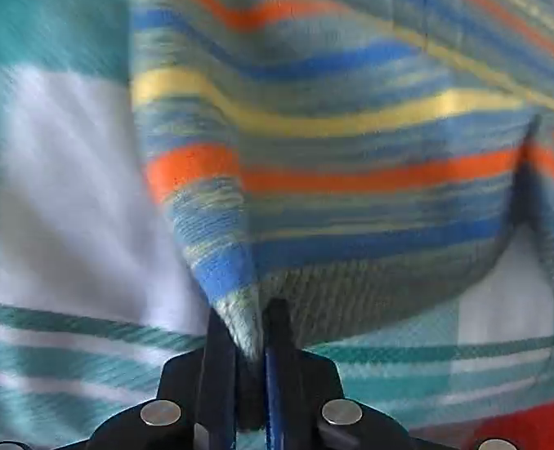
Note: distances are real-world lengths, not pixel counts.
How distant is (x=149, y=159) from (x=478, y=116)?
0.141 metres

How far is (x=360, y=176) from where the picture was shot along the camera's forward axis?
7.14 inches

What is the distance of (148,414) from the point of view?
7.8 centimetres

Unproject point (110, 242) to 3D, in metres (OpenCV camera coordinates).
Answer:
(-0.048, 0.006, 0.141)

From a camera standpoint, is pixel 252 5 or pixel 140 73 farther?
pixel 252 5

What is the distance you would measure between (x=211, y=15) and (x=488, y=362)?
185 millimetres

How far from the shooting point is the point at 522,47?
0.278m

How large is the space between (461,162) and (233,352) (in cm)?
13.8

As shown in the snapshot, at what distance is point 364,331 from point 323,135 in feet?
0.235

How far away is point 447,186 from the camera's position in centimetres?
19.4

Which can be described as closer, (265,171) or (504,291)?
(265,171)

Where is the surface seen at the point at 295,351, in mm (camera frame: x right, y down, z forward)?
(4, 26, 101)

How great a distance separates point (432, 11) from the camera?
242 millimetres

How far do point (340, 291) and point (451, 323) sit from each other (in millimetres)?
63

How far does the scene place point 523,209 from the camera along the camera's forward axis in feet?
0.705

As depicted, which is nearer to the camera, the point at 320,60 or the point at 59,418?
the point at 59,418

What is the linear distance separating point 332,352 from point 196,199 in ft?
0.260

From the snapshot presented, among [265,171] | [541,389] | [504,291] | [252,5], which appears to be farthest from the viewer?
[541,389]

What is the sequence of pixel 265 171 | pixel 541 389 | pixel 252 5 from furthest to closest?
pixel 541 389
pixel 252 5
pixel 265 171

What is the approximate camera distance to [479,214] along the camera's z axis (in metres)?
0.197

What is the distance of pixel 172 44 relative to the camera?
0.489 feet

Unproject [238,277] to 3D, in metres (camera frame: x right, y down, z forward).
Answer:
(-0.009, 0.012, 0.114)

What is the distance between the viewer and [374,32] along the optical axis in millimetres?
204
